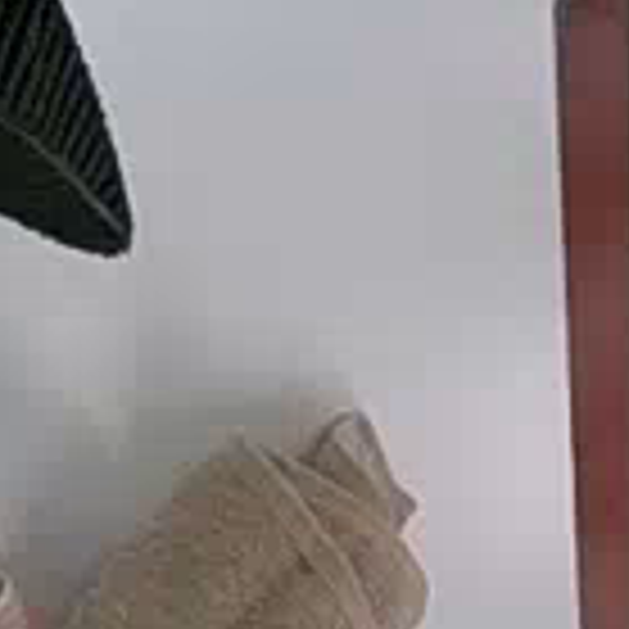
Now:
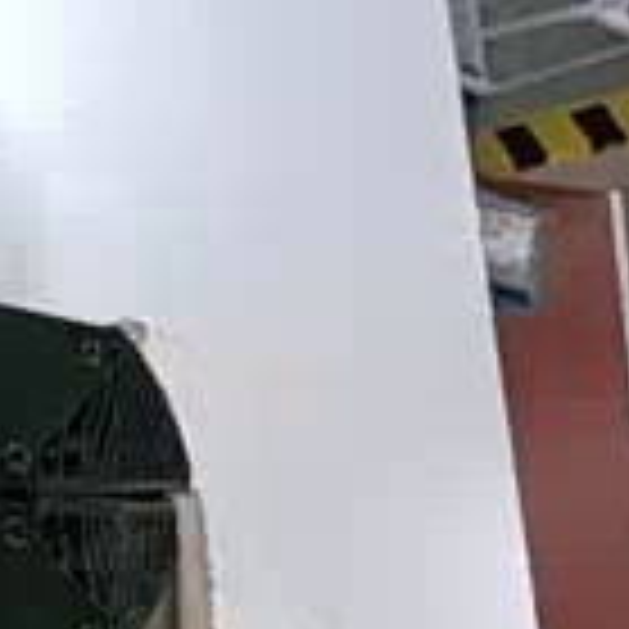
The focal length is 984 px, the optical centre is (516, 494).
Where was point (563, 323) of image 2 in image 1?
[574, 126]
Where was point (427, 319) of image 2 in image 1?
out of view
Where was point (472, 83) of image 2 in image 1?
out of view
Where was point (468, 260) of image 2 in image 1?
out of view
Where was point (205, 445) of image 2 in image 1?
out of view
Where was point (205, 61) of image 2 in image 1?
out of view
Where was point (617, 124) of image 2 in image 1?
out of view
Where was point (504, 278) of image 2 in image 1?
hidden
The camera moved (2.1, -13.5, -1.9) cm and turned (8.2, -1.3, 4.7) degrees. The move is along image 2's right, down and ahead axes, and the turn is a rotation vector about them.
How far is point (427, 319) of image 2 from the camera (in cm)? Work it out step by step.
In image 1: out of view, so can't triangulate
Depth ≈ 52.2 cm
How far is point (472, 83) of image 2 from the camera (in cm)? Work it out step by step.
In image 1: out of view, so can't triangulate
Depth ≈ 214.3 cm
